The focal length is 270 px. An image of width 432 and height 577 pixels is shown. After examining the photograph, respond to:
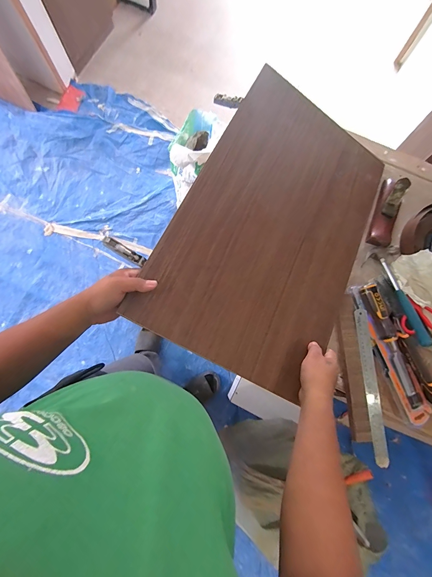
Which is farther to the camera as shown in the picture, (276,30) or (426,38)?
(276,30)

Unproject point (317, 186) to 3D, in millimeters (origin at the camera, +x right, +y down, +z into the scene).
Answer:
(231, -233, 623)

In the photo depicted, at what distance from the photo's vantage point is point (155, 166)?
1545mm

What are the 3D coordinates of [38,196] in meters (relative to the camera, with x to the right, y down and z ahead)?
(-0.974, -0.504, 1.500)

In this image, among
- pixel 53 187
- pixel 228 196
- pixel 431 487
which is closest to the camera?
pixel 228 196

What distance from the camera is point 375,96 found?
176.7 cm

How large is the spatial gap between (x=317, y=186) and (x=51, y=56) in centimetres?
172.8

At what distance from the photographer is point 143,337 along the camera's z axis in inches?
51.56

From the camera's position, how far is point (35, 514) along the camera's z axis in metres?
0.168

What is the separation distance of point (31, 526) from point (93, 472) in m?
0.056

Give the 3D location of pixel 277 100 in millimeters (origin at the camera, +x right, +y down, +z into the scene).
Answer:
(139, -428, 623)

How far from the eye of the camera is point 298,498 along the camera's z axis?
0.353 m

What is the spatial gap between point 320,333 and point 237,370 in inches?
7.94

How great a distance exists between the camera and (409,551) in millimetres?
1111

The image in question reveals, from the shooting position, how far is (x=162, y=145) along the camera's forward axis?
1562mm

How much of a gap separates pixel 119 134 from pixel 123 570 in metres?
1.823

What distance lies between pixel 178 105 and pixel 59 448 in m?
1.872

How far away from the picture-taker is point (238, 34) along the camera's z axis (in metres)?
1.784

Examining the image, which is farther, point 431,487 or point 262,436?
point 431,487

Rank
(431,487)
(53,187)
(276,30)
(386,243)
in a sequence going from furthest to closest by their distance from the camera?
1. (276,30)
2. (53,187)
3. (431,487)
4. (386,243)

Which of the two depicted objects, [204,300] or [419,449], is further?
[419,449]

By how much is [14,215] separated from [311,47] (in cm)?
216.3

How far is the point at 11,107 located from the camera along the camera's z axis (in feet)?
5.055
